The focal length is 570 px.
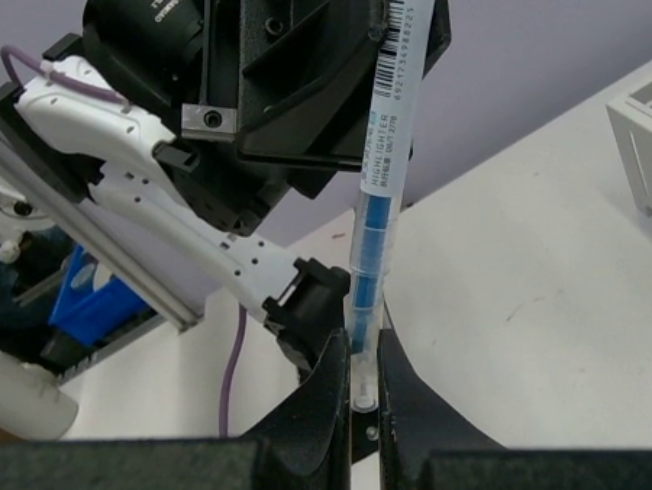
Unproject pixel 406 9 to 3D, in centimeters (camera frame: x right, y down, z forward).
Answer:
(1.6, -4.5, 11.0)

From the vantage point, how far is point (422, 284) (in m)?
0.651

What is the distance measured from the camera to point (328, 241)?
806 millimetres

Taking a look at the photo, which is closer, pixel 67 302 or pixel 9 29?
pixel 9 29

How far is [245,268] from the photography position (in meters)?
0.513

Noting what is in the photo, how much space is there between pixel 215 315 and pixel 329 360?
75.0cm

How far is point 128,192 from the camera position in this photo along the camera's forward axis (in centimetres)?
51.4

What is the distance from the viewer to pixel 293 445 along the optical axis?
0.075 metres

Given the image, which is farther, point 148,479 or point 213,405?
point 213,405

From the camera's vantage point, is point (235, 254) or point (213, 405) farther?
point (213, 405)

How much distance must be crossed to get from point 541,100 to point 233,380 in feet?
1.804

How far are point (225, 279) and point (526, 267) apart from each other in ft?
0.999

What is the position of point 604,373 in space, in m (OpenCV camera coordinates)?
(0.230, 0.106, 0.450)

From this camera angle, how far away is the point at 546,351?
0.497 m

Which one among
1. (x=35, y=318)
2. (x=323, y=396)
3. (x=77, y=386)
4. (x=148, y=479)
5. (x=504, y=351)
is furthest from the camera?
(x=35, y=318)

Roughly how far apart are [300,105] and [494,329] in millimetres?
449

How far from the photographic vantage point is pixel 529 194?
2.142ft

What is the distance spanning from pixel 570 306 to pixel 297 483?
1.724ft

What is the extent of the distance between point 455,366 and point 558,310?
0.111 metres

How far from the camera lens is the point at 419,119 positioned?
0.756 meters

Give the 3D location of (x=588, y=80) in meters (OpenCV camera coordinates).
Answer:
(0.358, -0.224, 0.753)

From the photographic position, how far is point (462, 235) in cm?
67.0

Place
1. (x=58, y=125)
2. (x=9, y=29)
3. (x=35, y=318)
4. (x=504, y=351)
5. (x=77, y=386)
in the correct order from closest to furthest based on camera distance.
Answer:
(x=58, y=125)
(x=504, y=351)
(x=9, y=29)
(x=77, y=386)
(x=35, y=318)
